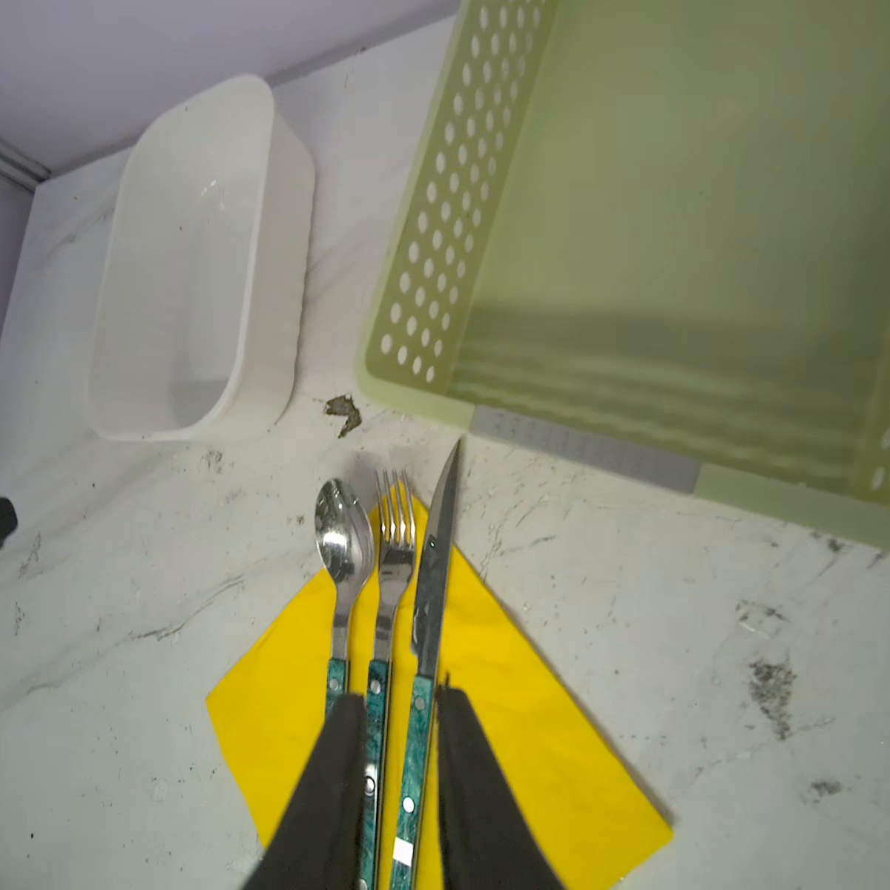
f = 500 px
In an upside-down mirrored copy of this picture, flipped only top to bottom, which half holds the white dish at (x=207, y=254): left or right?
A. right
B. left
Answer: B.
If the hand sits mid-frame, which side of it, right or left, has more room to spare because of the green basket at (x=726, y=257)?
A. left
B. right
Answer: A.
